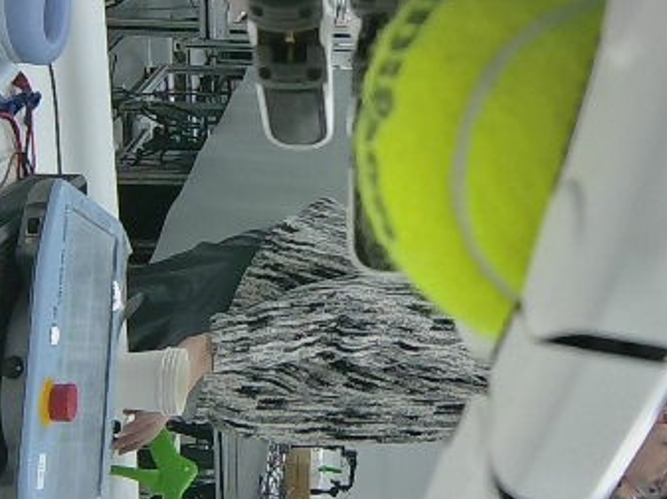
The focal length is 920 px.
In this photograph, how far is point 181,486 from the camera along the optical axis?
4.207ft

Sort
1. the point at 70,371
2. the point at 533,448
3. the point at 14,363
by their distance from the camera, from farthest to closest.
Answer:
1. the point at 70,371
2. the point at 14,363
3. the point at 533,448

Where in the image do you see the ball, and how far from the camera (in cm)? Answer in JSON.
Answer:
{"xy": [553, 135], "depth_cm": 9.7}

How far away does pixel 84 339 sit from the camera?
822 mm

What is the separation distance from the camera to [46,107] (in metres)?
0.976

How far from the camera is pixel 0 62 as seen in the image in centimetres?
64.5

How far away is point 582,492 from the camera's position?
10.8 centimetres

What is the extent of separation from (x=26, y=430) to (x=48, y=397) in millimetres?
31

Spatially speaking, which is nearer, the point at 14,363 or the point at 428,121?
the point at 428,121

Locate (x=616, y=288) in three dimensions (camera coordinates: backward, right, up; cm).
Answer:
(-9.0, 2.8, -0.4)

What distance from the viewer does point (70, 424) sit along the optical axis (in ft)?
2.577

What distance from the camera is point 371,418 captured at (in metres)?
1.856

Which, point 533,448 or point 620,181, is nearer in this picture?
point 620,181

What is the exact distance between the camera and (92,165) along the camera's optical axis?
1.147 meters

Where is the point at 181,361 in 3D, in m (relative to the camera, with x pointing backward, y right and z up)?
(-1.145, -0.185, -0.135)

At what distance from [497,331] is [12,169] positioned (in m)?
0.854
